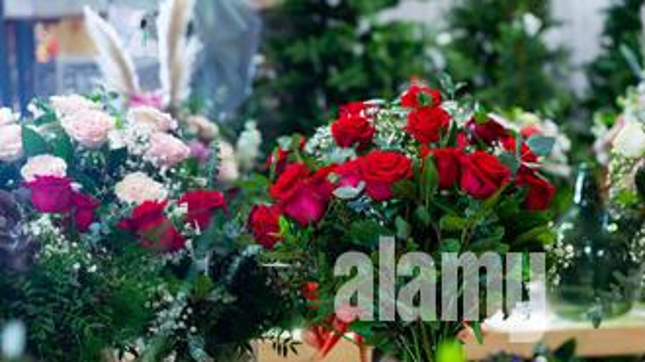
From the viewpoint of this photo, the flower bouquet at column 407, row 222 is 304 cm away.
